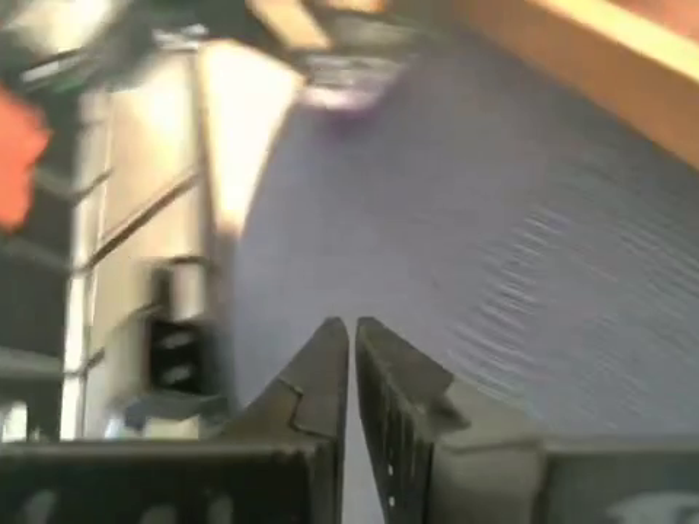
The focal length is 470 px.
<question>What depth would a depth sensor at the camera report for pixel 492,101?</question>
<answer>211 mm</answer>
<question>How far away does pixel 169,357 sit from the point where this was shot?</question>
<answer>225 mm</answer>
<question>Would pixel 184,396 be farther from the viewpoint than pixel 580,232? (yes/no)</question>
<answer>Yes</answer>
<question>how far between pixel 210,364 and pixel 492,101</question>
<answer>186 mm</answer>
<question>Is pixel 210,364 more in the foreground than pixel 482,364? (yes/no)</question>
<answer>No</answer>
<question>How distant is pixel 278,57 from pixel 184,396?</question>
<answer>178 mm</answer>
<question>Distance of pixel 278,57 from the lens?</question>
<answer>243 mm</answer>
<question>I want to know how far pixel 580,232 is from pixel 482,364.</question>
<answer>58 mm</answer>
